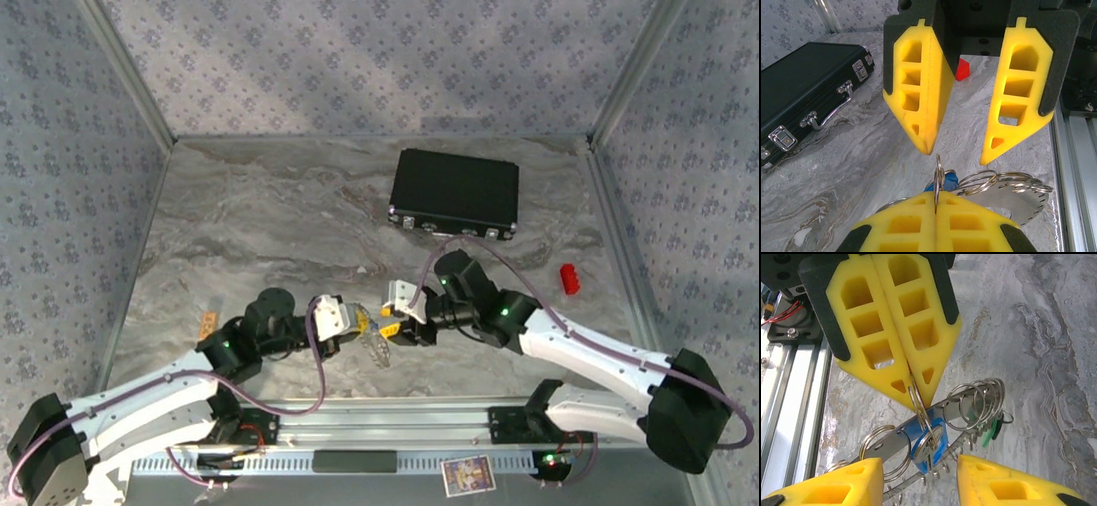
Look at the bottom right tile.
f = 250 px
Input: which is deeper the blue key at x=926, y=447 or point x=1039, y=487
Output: blue key at x=926, y=447
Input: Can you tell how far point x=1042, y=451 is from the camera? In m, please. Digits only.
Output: 0.263
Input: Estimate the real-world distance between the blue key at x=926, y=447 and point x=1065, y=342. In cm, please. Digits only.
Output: 30.7
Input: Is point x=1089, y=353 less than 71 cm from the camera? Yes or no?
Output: Yes.
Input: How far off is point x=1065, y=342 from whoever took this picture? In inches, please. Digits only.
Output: 13.6
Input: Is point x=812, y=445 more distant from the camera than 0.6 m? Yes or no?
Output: No.
